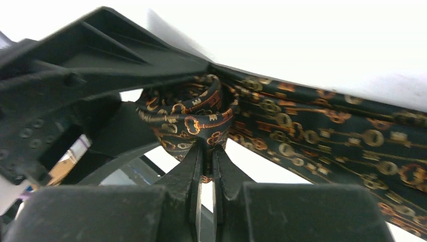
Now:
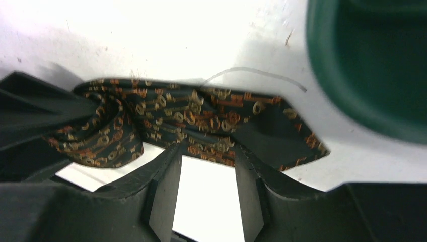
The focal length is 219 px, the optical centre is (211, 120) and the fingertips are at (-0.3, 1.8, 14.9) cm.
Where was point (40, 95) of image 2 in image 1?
[133, 43]
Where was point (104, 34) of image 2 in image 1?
out of view
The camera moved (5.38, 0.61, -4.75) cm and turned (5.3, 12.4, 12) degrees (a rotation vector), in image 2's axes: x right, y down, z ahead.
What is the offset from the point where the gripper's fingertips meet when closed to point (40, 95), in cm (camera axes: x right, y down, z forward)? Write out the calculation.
Match in image 1: (133, 43)
Lens distortion: too large to triangulate
Estimated depth ≈ 18.4 cm
Right of the camera ≈ -14.6 cm
Down from the camera ≈ -2.1 cm
From the fingertips = (right, down, depth) - fingertips = (-14.6, -2.1, 18.4) - (-0.3, 1.8, 14.9) = (-14.3, -3.9, 3.5) cm
Is that point where the fingertips would close? no
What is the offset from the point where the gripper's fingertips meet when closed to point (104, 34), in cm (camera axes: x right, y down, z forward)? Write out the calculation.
Match in image 1: out of view, so can't triangulate
Estimated depth ≈ 16.6 cm
Right of the camera = (x - centre x) * depth / focal length = (104 - 211) * 16.6 / 219 = -8.1 cm
Down from the camera = (y - centre y) * depth / focal length = (34 - 120) * 16.6 / 219 = -6.5 cm
From the fingertips = (right, down, depth) - fingertips = (-8.1, -6.5, 16.6) - (-0.3, 1.8, 14.9) = (-7.8, -8.3, 1.7) cm
Is that point where the fingertips would close? no
